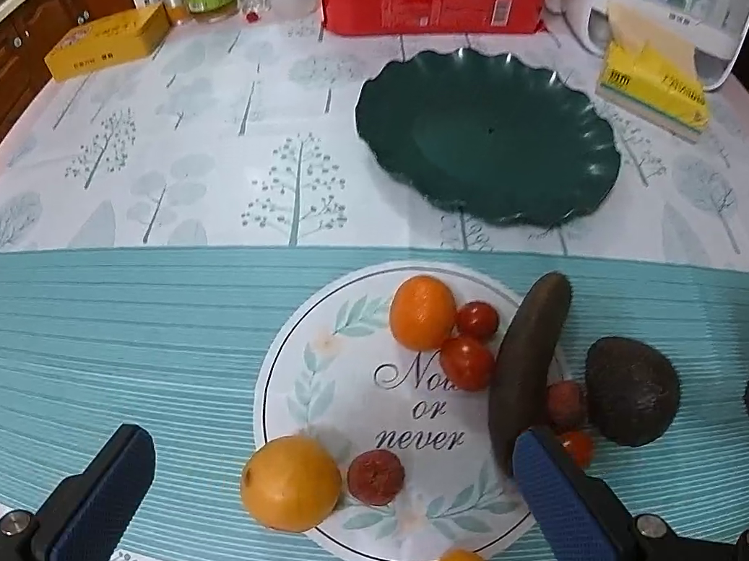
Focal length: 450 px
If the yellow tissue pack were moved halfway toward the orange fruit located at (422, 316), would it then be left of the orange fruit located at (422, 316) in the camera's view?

no

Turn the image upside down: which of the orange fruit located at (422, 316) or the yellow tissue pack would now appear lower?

the yellow tissue pack

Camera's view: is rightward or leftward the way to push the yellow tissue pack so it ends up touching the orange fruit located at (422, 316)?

leftward

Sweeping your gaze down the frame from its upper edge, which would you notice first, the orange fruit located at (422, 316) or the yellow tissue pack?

the yellow tissue pack

